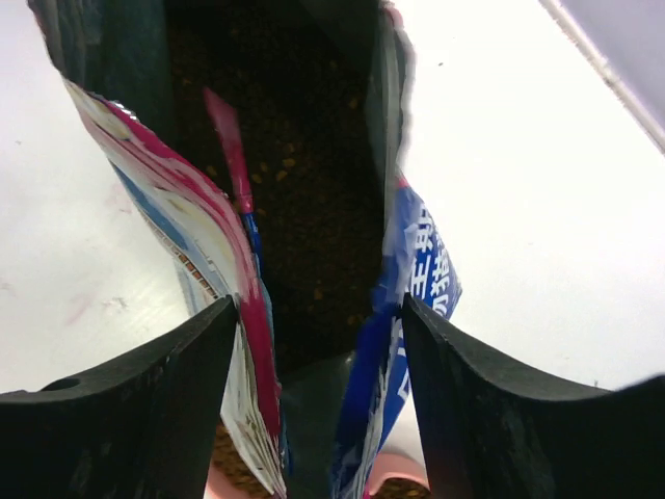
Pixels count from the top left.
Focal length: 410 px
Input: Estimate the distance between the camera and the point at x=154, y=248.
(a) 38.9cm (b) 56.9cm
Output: (a)
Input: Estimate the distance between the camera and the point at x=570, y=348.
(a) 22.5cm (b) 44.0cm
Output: (b)
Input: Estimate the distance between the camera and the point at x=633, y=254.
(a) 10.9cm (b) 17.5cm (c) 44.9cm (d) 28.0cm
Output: (c)
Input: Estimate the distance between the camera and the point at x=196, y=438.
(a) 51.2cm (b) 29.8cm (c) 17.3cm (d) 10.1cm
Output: (d)
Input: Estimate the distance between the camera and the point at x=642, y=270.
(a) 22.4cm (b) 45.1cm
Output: (b)
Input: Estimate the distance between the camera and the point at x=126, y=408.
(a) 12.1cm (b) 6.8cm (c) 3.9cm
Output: (b)
